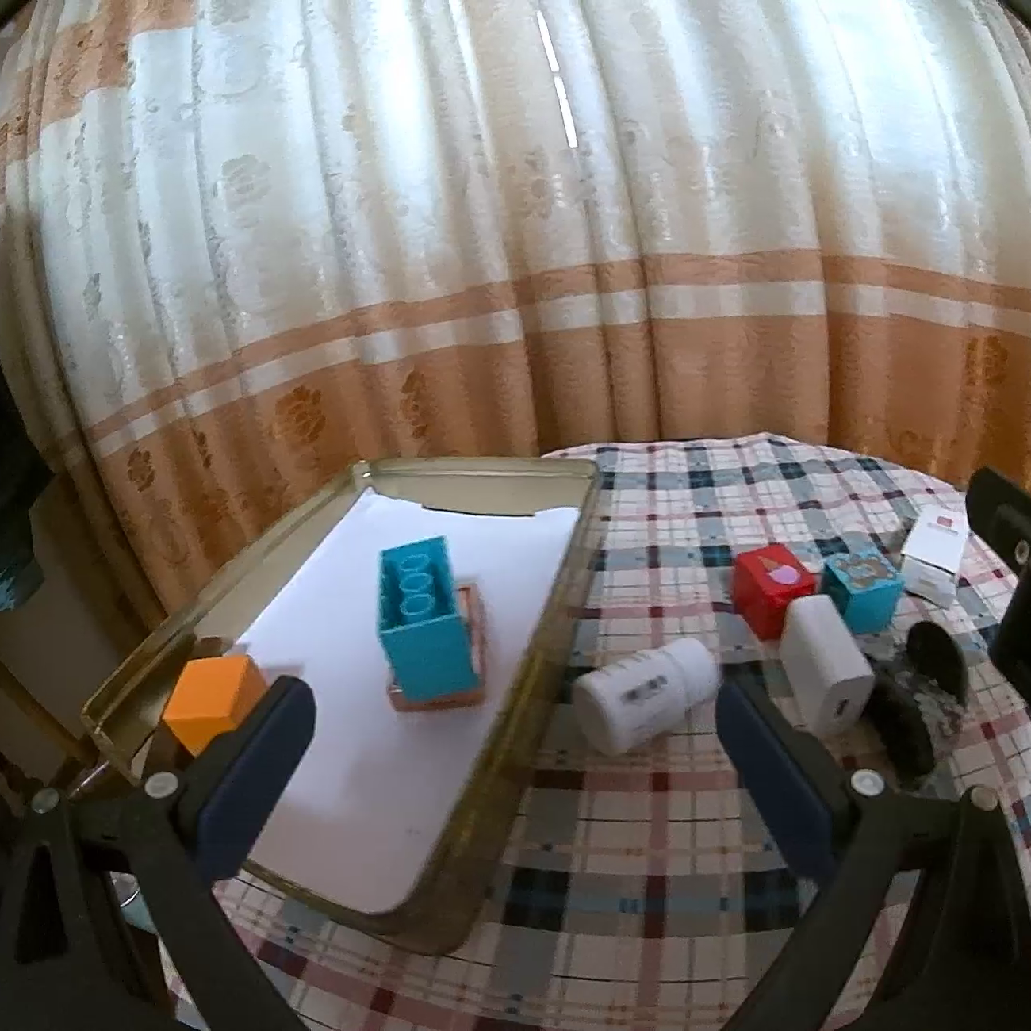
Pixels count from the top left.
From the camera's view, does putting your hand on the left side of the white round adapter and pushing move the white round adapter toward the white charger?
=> Yes
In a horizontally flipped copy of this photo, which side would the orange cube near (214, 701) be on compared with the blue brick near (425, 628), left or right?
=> Right
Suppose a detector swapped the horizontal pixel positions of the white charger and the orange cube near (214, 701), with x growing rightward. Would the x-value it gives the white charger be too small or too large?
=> Too small
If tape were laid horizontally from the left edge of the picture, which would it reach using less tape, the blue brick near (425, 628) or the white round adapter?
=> The blue brick
